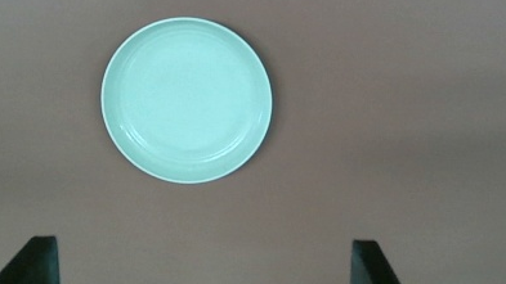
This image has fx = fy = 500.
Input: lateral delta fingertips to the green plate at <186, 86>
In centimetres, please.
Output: Left 5.3 centimetres.
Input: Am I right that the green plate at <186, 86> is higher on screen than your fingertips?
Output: Yes.
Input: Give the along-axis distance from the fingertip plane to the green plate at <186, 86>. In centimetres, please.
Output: ~43.5 centimetres.
